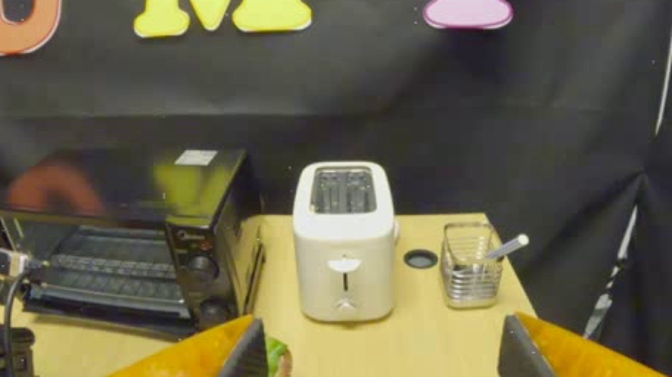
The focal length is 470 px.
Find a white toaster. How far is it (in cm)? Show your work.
Position in the image: (342, 199)
Opposite edges: (295, 242), (395, 242)
Size in pixels = 395 - 295 = 100 px
Actual size ~ 12.0 cm
Distance = focal length * actual size / size in pixels = 470 * 12.0 / 100 = 56.4 cm
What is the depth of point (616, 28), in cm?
86.0
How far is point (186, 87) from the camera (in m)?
0.89
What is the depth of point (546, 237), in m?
1.02
